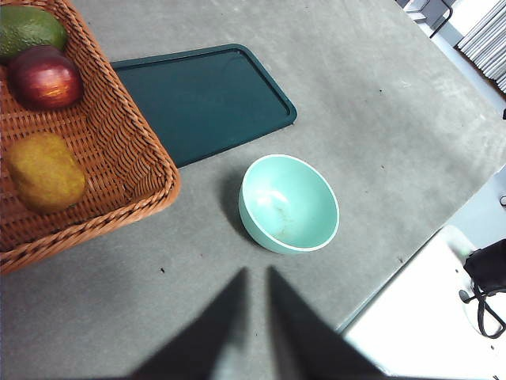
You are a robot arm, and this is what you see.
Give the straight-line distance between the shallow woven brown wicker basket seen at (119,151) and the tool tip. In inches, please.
11.4 in

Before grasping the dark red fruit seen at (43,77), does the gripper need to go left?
Yes

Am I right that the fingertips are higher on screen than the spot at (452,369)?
Yes

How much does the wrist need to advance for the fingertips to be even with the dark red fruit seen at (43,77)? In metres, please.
0.246 m

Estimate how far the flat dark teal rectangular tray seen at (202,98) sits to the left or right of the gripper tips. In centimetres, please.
7.9 cm left

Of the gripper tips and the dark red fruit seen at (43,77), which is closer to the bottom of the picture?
The gripper tips

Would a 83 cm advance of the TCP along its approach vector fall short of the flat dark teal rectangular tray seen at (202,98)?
No

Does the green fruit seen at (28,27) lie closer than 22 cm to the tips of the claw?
No

